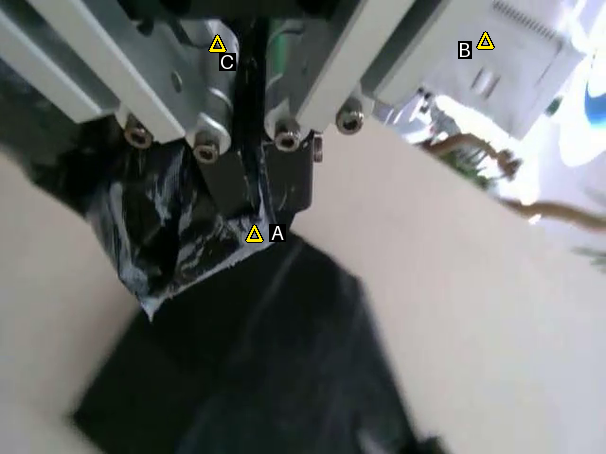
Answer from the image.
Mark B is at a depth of 1068 mm.
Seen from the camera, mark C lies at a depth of 96 mm.
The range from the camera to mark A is 121 mm.
